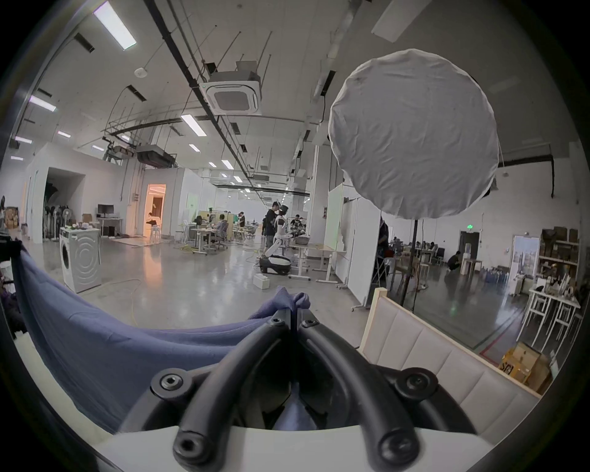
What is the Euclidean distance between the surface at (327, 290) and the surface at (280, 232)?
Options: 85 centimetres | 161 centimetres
161 centimetres

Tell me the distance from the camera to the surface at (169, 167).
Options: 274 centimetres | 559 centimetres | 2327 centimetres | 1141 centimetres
559 centimetres

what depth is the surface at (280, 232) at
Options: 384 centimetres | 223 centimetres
384 centimetres

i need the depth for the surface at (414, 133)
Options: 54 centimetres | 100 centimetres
54 centimetres

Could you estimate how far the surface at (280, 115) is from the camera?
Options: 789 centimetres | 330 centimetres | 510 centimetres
510 centimetres

